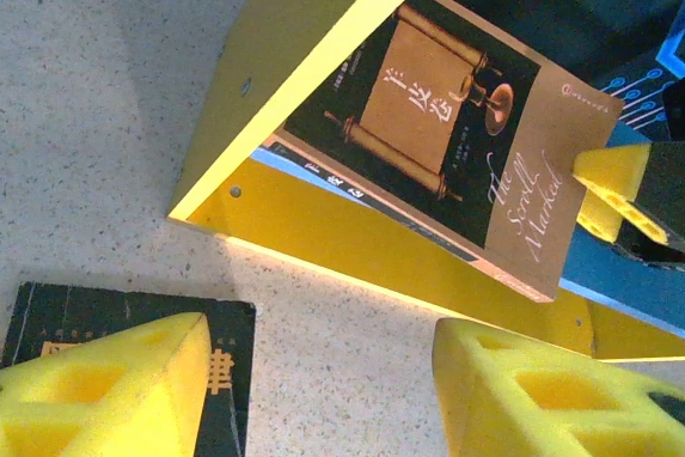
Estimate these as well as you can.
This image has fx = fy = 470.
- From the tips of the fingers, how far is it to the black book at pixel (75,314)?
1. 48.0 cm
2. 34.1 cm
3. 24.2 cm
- 3.
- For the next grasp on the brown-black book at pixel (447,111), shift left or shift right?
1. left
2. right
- 2.
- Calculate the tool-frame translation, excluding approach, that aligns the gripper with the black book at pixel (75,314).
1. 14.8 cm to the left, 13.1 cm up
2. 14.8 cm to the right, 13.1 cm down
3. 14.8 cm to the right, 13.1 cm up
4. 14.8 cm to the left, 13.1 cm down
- 4.
